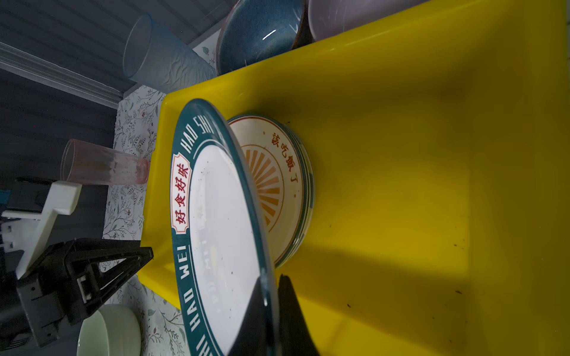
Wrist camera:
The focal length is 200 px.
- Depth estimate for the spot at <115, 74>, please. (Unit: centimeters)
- 60.3 centimeters
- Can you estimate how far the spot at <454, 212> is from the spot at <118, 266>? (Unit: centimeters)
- 36.1 centimeters
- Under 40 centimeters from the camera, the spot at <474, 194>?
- yes
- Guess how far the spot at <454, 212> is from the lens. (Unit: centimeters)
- 17.1 centimeters
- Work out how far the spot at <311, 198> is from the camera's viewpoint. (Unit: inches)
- 8.7 inches
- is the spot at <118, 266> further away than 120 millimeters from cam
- yes
